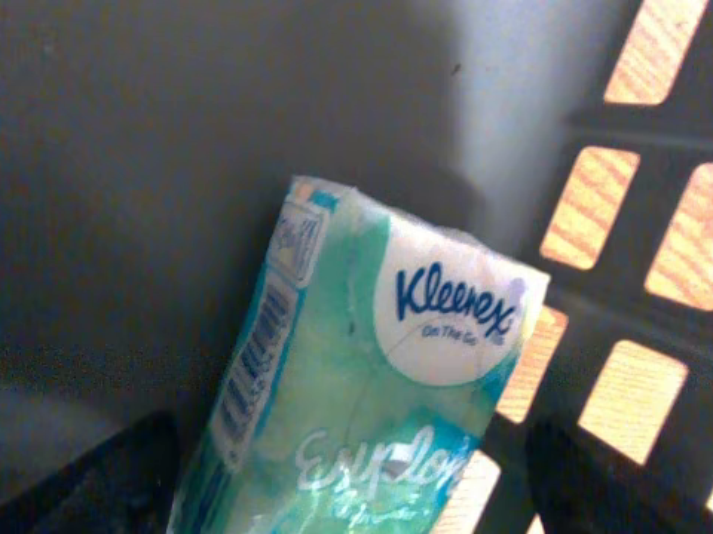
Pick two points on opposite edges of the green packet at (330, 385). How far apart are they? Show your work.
True size ≈ 5.1 cm
Edges: (234, 350), (478, 440)
Apparent size = √((478 − 234)² + (440 − 350)²) = 260 px
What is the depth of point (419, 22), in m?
0.096
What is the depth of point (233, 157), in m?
0.085
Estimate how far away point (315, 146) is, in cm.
9.2
